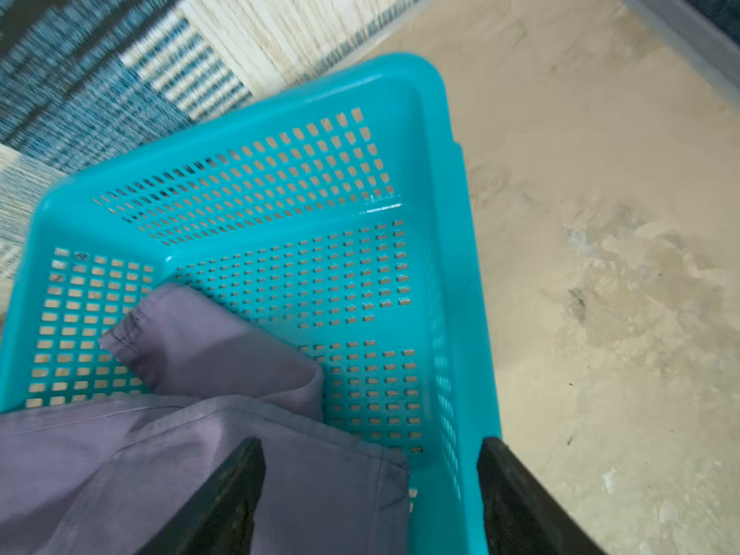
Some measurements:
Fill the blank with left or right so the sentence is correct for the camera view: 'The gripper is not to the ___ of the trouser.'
left
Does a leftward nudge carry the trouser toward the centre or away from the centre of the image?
away from the centre
